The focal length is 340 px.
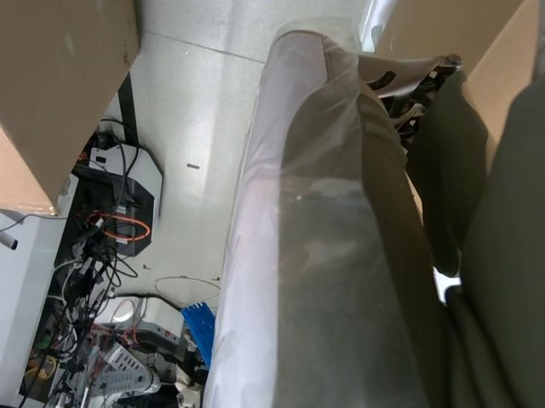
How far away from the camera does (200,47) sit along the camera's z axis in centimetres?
75.7

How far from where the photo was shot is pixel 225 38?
732 mm

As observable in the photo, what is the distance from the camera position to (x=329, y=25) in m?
0.683

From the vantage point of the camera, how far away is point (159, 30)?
2.399 feet

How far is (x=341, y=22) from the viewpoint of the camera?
0.690m

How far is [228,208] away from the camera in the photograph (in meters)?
1.326

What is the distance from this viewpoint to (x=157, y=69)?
815 mm

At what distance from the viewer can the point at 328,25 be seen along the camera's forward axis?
68.3cm
